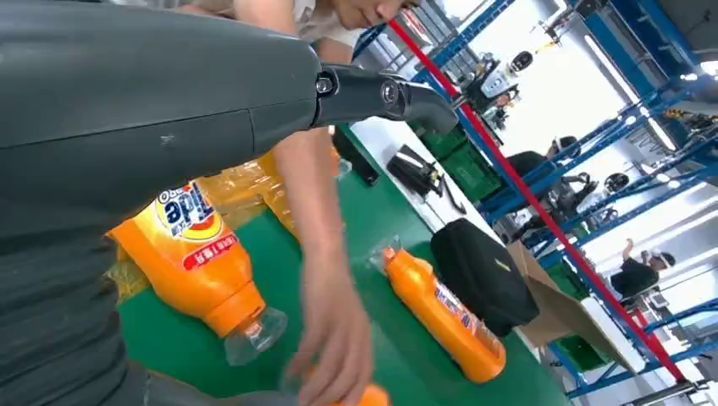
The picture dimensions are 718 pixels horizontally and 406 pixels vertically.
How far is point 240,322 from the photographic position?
12.59 inches

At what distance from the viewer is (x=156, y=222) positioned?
12.07 inches

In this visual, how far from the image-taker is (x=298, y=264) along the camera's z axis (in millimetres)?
514

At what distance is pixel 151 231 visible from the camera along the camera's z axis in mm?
305

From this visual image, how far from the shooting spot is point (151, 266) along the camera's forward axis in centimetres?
30.5

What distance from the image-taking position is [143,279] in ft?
1.106

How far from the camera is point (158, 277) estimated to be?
0.304 meters

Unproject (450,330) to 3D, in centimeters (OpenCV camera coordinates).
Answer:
(14.3, 20.8, 60.1)

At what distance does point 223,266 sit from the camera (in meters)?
0.324

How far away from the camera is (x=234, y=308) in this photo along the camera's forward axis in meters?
0.319
